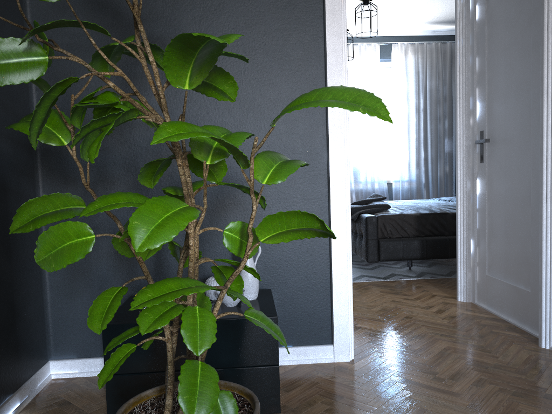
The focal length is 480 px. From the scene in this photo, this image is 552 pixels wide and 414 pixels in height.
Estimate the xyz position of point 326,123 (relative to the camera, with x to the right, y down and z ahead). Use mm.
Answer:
(241, -438, 2288)

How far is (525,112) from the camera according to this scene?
2654 mm

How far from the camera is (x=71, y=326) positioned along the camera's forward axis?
2278 mm

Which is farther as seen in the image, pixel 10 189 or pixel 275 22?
pixel 275 22

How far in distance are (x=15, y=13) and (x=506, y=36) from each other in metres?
2.60

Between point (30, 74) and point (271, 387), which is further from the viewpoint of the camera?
point (271, 387)

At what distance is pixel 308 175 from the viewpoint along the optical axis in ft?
7.54

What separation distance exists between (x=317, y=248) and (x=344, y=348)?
508mm

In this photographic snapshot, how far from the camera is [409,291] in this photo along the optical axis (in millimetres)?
3709

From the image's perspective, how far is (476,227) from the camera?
3.25m

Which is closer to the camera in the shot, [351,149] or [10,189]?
[10,189]

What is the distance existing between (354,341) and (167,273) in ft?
3.58

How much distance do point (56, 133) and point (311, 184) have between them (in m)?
1.22

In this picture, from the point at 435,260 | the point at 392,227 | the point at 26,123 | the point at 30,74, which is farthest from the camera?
the point at 435,260

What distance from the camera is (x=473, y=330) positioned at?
2.73 m

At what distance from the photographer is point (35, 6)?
7.10 feet

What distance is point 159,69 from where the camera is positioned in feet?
7.28

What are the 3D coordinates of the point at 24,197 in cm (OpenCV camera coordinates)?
(-110, -7, 208)

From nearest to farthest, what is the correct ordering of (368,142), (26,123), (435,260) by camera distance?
(26,123)
(435,260)
(368,142)

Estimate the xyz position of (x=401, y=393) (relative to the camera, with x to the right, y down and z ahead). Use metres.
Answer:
(0.52, 0.74, 1.98)

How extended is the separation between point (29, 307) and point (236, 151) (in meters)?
1.51

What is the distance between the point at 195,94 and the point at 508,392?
1.87m

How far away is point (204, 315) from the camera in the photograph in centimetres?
114
